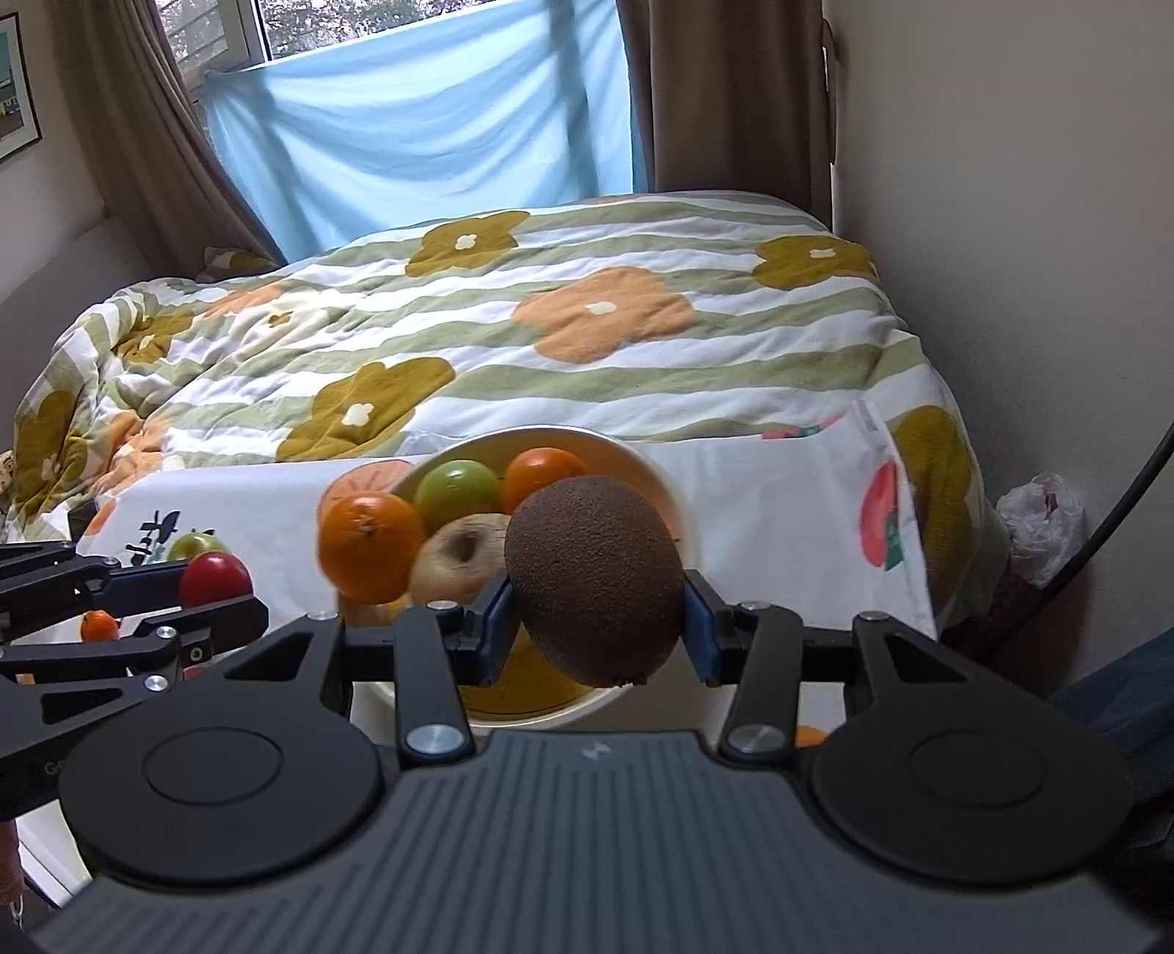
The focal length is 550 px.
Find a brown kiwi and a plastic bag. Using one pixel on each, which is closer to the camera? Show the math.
Brown kiwi: at (593, 561), depth ≈ 12.0 cm
Plastic bag: at (1041, 514), depth ≈ 55.8 cm
Depths: 12.0 < 55.8
Closer: brown kiwi
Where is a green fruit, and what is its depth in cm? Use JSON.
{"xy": [181, 544], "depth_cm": 29.8}
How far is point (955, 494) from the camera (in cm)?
50.7
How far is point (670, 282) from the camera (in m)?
0.900
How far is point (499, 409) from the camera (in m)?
0.711
